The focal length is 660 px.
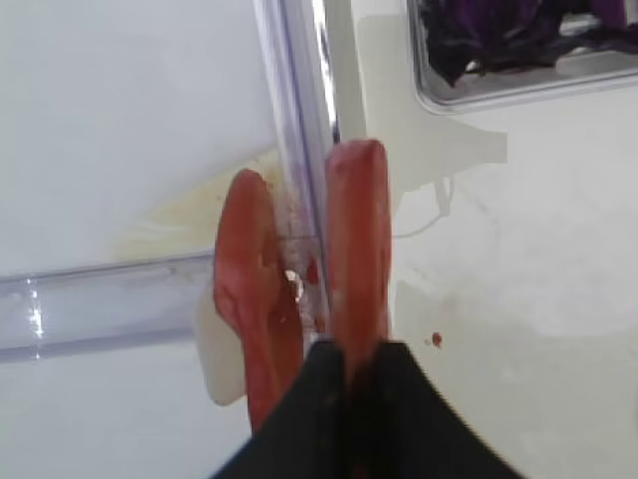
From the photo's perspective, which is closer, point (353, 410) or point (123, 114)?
point (353, 410)

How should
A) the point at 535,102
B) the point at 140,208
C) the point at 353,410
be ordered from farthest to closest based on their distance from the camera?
the point at 140,208 → the point at 535,102 → the point at 353,410

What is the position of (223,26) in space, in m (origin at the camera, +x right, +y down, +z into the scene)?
(-0.033, -0.074, 0.235)

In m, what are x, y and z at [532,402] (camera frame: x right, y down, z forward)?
(0.085, 0.065, 0.264)

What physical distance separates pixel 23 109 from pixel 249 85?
83 millimetres

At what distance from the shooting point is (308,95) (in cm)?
23.9

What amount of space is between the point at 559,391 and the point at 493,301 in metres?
0.05

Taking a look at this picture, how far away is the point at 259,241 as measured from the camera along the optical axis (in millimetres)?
211

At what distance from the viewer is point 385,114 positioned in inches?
9.35

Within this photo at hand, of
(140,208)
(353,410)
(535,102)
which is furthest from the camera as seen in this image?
(140,208)

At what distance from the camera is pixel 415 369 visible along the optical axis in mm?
104

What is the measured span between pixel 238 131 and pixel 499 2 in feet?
0.33

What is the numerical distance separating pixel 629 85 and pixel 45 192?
8.48 inches

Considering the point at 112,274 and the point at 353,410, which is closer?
the point at 353,410

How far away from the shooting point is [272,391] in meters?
0.21

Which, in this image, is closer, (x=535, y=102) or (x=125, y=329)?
(x=535, y=102)

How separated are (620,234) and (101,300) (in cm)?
20.0

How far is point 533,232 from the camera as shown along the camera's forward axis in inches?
9.61

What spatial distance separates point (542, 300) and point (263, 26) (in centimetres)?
14.4

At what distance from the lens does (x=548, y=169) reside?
23.7cm

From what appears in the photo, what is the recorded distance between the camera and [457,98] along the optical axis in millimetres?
198

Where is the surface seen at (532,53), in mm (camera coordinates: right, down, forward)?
(66, -58, 204)

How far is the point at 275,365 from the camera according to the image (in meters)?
0.21
